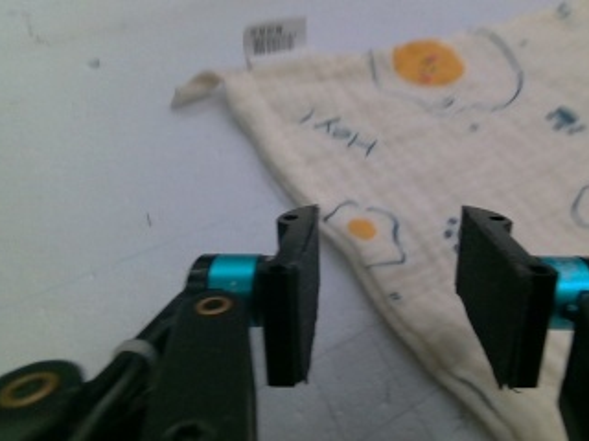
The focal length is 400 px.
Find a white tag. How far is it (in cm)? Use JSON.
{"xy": [275, 39], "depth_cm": 20.8}
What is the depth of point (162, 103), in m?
0.174
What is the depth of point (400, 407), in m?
0.108
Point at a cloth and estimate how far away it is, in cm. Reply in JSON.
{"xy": [553, 118], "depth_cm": 18.3}
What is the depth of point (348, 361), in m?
0.114
